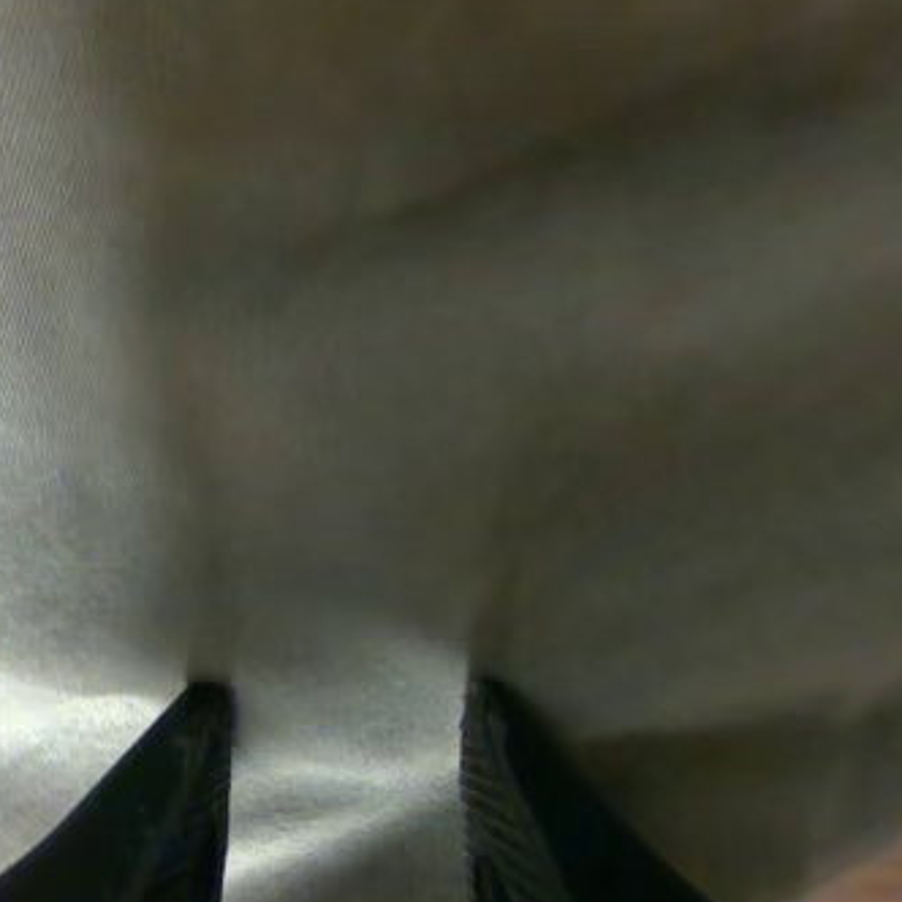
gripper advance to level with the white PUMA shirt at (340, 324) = 0.020 meters
